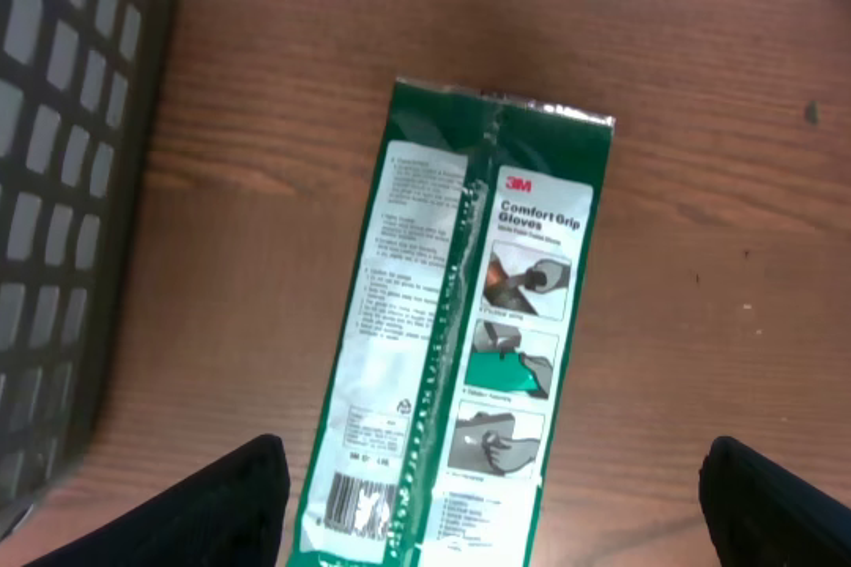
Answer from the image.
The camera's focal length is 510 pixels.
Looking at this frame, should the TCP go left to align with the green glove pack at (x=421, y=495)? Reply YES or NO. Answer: YES
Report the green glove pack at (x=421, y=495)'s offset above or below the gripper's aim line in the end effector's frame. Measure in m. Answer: 0.172 m down
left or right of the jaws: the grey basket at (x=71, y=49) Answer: Left
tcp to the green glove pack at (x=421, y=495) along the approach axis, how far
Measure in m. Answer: 0.144 m
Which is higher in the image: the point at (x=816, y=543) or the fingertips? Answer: The fingertips
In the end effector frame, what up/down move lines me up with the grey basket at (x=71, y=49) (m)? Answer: 0.067 m up
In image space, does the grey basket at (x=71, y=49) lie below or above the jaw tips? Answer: Above
